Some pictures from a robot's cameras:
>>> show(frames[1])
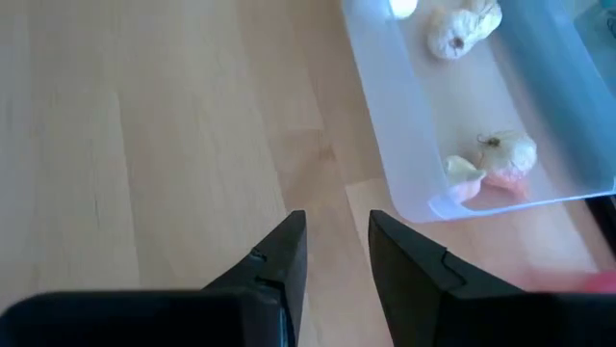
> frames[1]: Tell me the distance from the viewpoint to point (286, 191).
Measured from the camera, point (286, 191) is 219 mm away.
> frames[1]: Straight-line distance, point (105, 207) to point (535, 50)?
Straight-line distance, point (105, 207) to point (535, 50): 403 mm.
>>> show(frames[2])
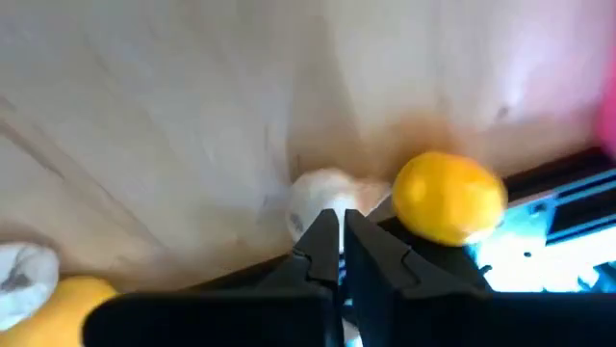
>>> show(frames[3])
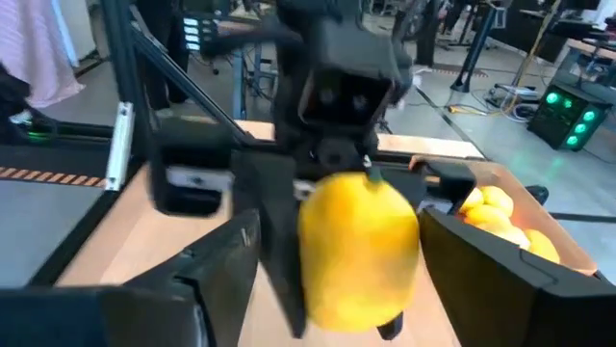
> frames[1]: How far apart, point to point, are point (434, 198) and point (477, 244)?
The direct distance between point (434, 198) and point (477, 244) works out to 93 mm.
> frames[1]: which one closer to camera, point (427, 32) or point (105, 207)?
Between point (105, 207) and point (427, 32), the nearer to the camera turns out to be point (105, 207).
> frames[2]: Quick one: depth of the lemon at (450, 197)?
The lemon at (450, 197) has a depth from the camera of 156 mm.
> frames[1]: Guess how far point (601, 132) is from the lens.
The camera is separated from point (601, 132) by 269 mm.
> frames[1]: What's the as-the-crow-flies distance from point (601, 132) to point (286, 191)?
The straight-line distance between point (601, 132) and point (286, 191) is 277 mm.
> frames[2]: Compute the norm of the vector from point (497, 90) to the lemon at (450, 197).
In the real scene, point (497, 90) and the lemon at (450, 197) are separated by 62 mm, point to point.
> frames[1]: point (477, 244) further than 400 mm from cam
no
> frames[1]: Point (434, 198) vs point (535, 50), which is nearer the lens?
From the camera's viewpoint, the closer of point (434, 198) and point (535, 50) is point (434, 198).
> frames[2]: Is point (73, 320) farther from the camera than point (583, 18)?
yes
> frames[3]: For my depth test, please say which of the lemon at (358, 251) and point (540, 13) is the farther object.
Given the lemon at (358, 251) and point (540, 13), the farther one from the lens is point (540, 13).
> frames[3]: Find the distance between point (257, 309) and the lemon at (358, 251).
Straight-line distance, point (257, 309) to the lemon at (358, 251): 304 mm.
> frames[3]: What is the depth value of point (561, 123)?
The range from the camera to point (561, 123) is 3325 mm.
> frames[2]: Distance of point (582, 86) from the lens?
Point (582, 86) lies at roughly 169 mm from the camera.
